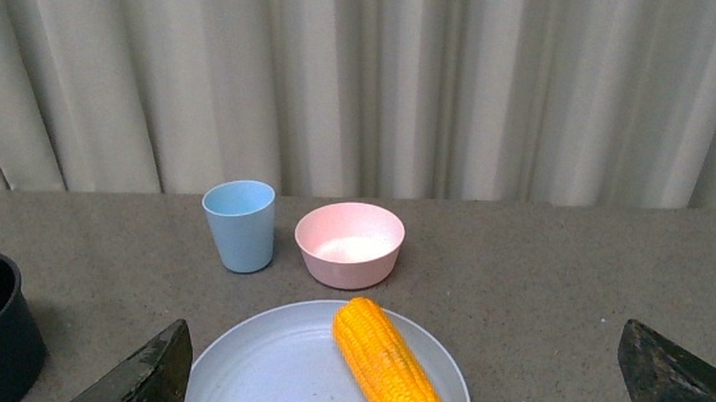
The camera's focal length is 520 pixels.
Question: Relative to the gripper, is the corn at (399,392) on the left?
Answer: No

Question: Along the approach direction, how far must the gripper still advance to reach the corn at (399,392)? No need to be exact.
Answer: 19 centimetres

